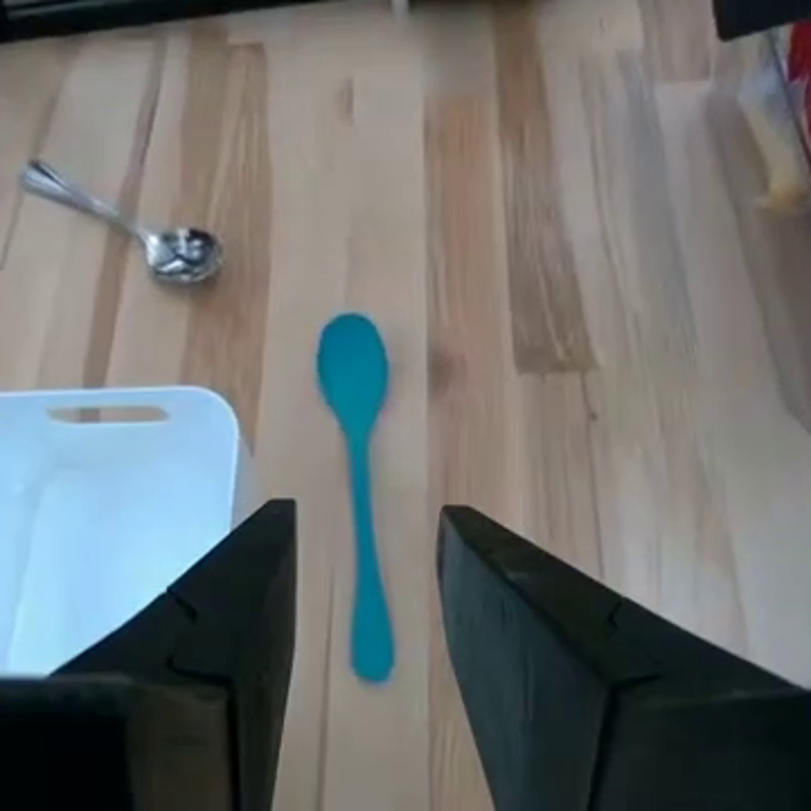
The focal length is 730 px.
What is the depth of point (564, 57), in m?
0.45
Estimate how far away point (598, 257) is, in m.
0.39
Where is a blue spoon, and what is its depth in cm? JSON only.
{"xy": [357, 487], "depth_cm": 35.9}
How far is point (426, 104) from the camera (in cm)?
45.1
